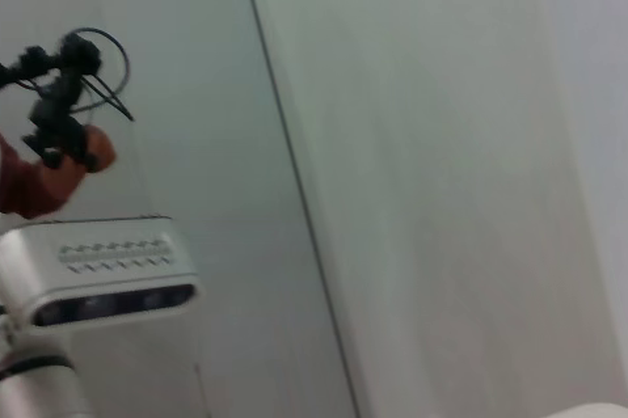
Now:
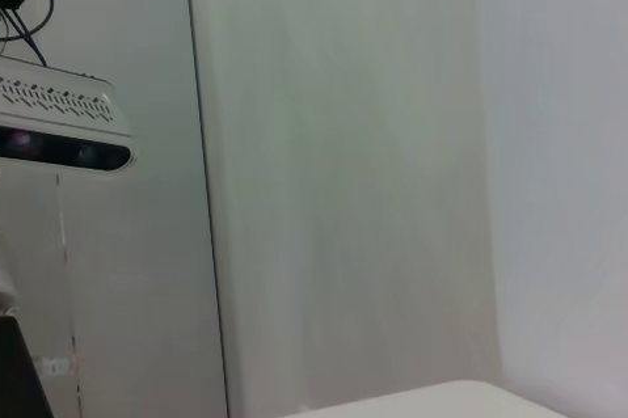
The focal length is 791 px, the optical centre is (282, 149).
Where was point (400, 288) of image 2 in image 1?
[511, 291]
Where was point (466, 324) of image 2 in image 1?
[585, 324]
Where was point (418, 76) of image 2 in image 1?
[496, 75]
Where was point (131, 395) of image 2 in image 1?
[260, 416]
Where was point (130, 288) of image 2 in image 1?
[243, 313]
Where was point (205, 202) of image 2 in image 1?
[302, 218]
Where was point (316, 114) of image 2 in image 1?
[398, 122]
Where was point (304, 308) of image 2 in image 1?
[416, 316]
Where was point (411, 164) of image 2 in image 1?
[502, 165]
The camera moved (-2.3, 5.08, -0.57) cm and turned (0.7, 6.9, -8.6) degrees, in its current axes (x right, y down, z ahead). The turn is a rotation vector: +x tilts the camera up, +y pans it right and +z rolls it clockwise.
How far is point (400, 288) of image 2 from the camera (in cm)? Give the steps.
In image 1: (511, 291)
Lens distortion: small
Corrected for the turn = (511, 291) rotated by (-0.7, -6.9, 8.6) degrees = (388, 322)
Shift in y = 322 - 288 = 34 px
Pixels from centre = 322 - 149 = 173 px
Depth = (focal length × move down - pixels from centre × move ahead) / shift = (791 × 5.08 - 173 × (-0.57)) / 34 = (4018.28 - (-98.61)) / 34 = 4116.89 / 34 = 121.1 cm
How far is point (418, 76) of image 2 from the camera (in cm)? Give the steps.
In image 1: (496, 75)
Lens distortion: small
Corrected for the turn = (496, 75) rotated by (-0.7, -6.9, 8.6) degrees = (404, 111)
Shift in y = 111 - 76 = 35 px
Pixels from centre = 111 - 149 = -38 px
Depth = (focal length × move down - pixels from centre × move ahead) / shift = (791 × 5.08 - (-38) × (-0.57)) / 35 = (4018.28 - 21.66) / 35 = 3996.62 / 35 = 114.2 cm
